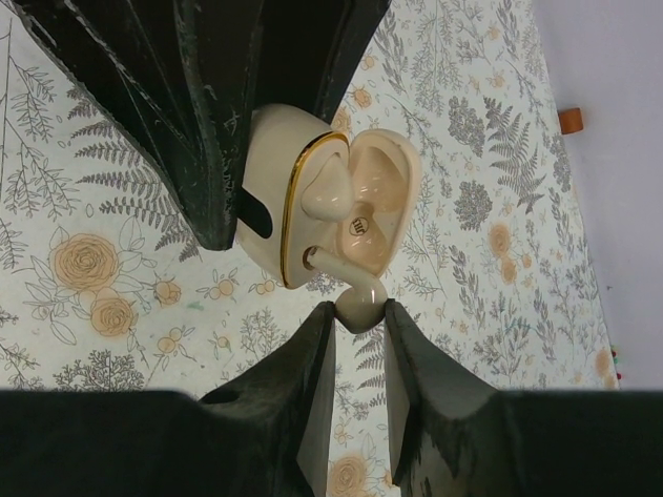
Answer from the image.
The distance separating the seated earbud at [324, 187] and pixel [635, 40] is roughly 59.0cm.
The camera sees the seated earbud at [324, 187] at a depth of 11.5cm.
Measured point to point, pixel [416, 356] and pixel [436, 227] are 40.5cm apart.
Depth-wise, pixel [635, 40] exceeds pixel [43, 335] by 21.1cm.
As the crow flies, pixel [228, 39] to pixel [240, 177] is 4.0cm.
